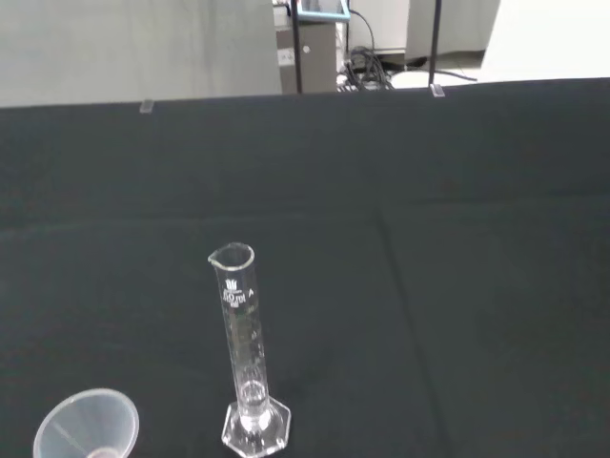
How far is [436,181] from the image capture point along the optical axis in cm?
79.3

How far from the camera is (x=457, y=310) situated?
1.993 ft

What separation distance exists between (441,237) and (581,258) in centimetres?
15.5

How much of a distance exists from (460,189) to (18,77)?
1.374 metres

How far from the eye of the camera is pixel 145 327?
0.600 metres

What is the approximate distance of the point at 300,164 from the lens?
2.740 feet

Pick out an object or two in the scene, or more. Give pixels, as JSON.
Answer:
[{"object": "clear funnel", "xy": [86, 426]}, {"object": "clear glass graduated cylinder", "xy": [244, 355]}]

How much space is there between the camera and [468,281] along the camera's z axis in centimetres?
64.2

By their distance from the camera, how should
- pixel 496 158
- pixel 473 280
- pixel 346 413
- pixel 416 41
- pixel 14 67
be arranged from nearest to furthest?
pixel 346 413 → pixel 473 280 → pixel 496 158 → pixel 14 67 → pixel 416 41

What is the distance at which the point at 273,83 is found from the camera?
6.709 ft

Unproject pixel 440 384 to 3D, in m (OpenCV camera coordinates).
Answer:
(0.122, 0.142, 0.537)

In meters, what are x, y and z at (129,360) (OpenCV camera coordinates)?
(-0.173, 0.126, 0.568)

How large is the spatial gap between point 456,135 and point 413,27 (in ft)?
6.076

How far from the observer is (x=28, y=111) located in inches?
38.60

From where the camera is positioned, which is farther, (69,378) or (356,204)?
(356,204)

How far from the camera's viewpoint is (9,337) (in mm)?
596

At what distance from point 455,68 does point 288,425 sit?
7.910 ft

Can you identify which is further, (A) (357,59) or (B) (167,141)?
(A) (357,59)
